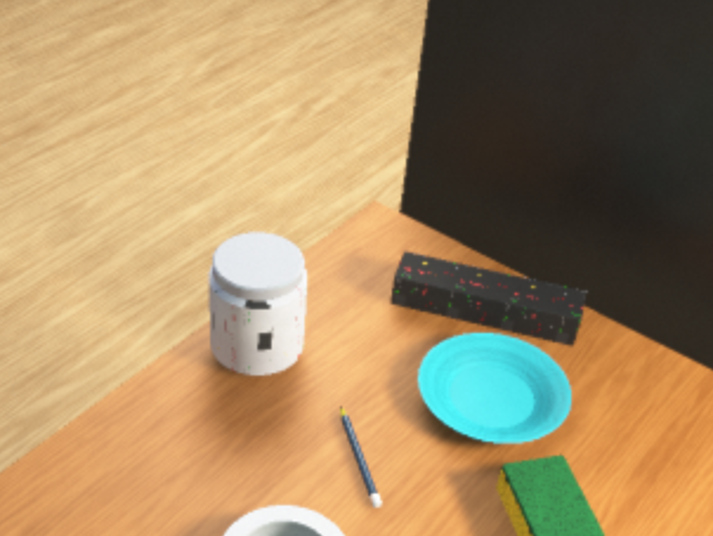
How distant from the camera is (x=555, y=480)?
84.4 cm

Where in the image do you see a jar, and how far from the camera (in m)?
[258, 303], 0.895 m

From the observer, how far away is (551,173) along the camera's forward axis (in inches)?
43.93

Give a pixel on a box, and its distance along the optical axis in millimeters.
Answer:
[489, 298], 1012 millimeters

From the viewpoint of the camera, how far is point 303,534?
805 millimetres

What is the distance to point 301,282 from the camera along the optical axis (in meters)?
0.921

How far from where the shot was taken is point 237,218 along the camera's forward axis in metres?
2.324

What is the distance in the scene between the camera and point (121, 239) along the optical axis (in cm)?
223.2

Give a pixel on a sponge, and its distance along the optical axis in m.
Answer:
[548,511], 0.818 m

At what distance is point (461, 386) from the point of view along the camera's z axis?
960mm

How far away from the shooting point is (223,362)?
95.2cm
